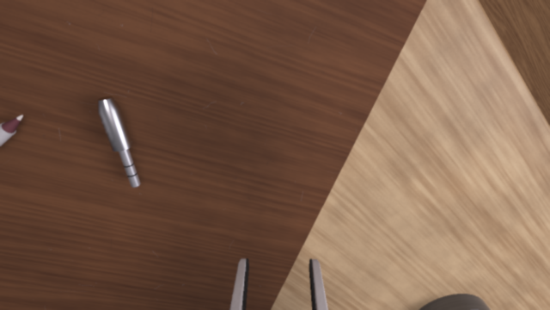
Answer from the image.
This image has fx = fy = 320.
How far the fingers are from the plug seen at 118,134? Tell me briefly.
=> Looks like 5.6 inches.
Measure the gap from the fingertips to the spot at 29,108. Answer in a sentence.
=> It measures 7.4 inches.
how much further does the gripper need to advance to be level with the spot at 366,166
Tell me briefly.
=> Close to 4.7 inches.
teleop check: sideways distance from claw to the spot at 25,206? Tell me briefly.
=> Should be 7.1 inches left.
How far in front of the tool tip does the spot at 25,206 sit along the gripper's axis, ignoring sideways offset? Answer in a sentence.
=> It's 3.5 inches.
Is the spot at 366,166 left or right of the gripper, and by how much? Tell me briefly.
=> Just about 2.6 inches right.
